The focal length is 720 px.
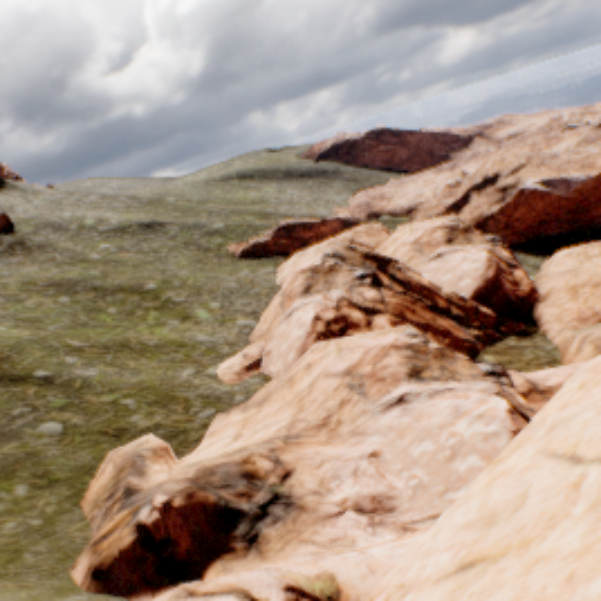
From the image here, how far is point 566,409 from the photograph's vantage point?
6.54 m

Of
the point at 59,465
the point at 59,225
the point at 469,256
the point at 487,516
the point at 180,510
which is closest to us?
the point at 487,516

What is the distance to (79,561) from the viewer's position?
23244 mm

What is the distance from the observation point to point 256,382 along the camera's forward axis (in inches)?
1663

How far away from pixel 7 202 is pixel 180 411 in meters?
52.6

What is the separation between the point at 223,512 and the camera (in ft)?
80.1

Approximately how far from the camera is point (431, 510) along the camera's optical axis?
2350cm

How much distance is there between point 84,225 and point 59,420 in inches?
1831

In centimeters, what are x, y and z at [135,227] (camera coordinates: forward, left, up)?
(7896, 1802, 742)

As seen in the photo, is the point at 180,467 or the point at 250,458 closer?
the point at 250,458

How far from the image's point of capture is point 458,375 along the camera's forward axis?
3014cm

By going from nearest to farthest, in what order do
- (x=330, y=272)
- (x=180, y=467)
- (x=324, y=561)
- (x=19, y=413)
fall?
1. (x=324, y=561)
2. (x=180, y=467)
3. (x=19, y=413)
4. (x=330, y=272)

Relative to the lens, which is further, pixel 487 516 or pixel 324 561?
pixel 324 561

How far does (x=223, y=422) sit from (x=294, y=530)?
12340mm

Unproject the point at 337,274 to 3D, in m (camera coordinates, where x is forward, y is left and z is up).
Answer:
(46.44, -2.21, 1.33)

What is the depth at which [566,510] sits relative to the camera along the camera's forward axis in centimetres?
492

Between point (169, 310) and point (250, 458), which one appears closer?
point (250, 458)

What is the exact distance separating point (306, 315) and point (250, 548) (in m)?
20.2

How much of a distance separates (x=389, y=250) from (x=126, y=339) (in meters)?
25.8

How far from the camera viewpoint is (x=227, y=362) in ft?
145

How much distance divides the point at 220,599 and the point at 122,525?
5.54m

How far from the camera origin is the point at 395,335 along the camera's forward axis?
3368cm

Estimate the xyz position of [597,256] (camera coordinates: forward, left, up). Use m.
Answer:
(60.28, -23.51, 2.98)
